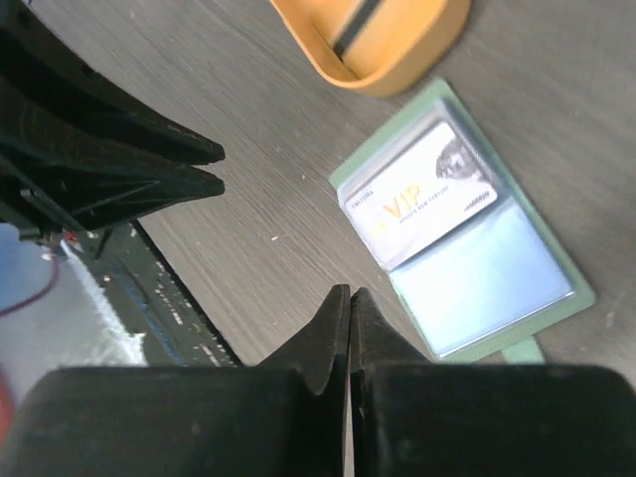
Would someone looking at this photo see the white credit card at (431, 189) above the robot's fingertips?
Yes.
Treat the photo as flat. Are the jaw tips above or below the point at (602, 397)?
Above.
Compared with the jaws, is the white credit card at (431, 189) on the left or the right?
Right.
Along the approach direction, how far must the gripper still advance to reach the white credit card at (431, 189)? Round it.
Approx. 11 cm.
